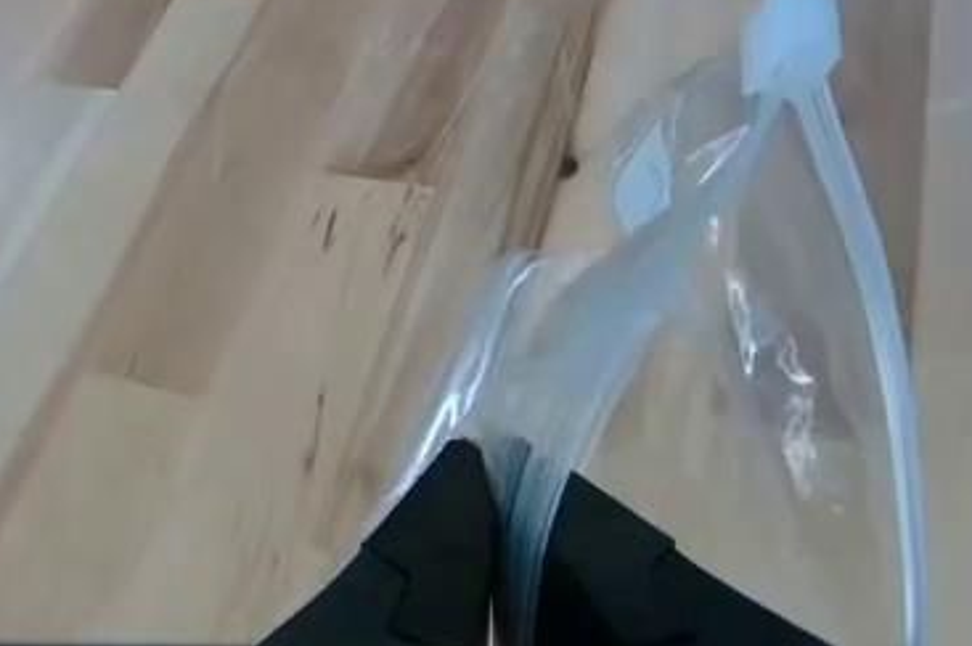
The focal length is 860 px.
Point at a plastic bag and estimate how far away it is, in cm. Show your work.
Position in the image: (681, 364)
Endpoints: (434, 413), (896, 319)
Apparent size = √((896 - 434)² + (413 - 319)²) = 471 px
True size ≈ 12.0 cm
Depth = focal length · true size / apparent size = 860 · 12.0 / 471 = 21.9 cm
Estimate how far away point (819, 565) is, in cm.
19.2
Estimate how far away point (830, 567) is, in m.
0.191
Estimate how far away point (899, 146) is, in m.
0.241
